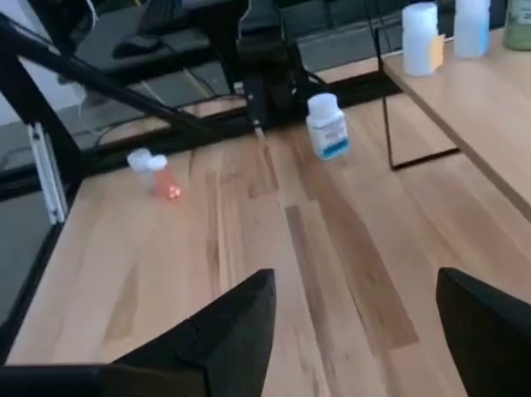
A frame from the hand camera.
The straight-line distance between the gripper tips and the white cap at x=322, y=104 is 45 centimeters.
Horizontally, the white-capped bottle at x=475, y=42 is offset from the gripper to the right.
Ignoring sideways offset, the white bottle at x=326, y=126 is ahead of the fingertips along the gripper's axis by 44 centimeters.
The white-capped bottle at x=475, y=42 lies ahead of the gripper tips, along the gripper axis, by 33 centimeters.
